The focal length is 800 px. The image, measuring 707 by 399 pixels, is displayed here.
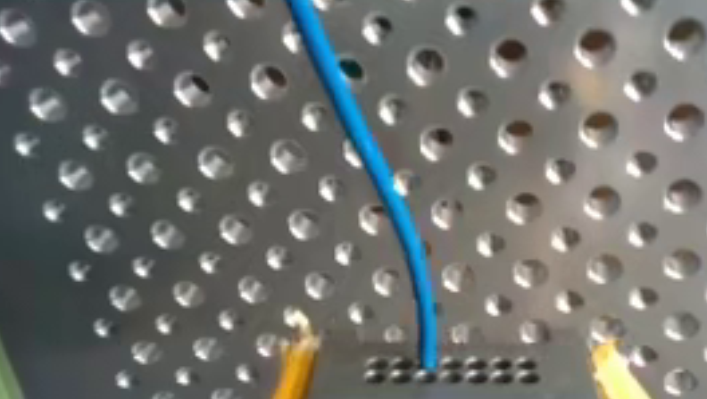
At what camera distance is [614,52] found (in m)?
0.19

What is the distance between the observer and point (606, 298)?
217 mm

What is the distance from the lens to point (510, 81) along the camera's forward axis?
0.641 feet

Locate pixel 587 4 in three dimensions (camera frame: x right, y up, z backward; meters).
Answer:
(0.053, 0.045, -0.184)

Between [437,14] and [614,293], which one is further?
[614,293]

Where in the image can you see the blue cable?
[360,145]

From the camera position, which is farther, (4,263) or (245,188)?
(4,263)

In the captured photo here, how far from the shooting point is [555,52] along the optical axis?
7.49 inches

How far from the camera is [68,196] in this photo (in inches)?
9.23

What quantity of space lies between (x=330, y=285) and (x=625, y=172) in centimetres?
8.9

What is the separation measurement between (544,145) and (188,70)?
9.1 cm

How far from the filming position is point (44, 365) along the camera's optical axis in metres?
0.27

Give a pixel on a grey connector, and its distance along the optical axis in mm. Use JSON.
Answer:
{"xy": [453, 389], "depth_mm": 110}

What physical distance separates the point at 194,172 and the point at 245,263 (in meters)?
0.03

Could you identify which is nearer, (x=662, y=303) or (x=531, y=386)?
(x=531, y=386)

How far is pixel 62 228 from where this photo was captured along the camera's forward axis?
240 millimetres

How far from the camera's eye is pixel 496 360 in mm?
118

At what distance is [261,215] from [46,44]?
67 mm

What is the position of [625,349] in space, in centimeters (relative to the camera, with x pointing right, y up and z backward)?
(7.8, -4.3, -22.3)
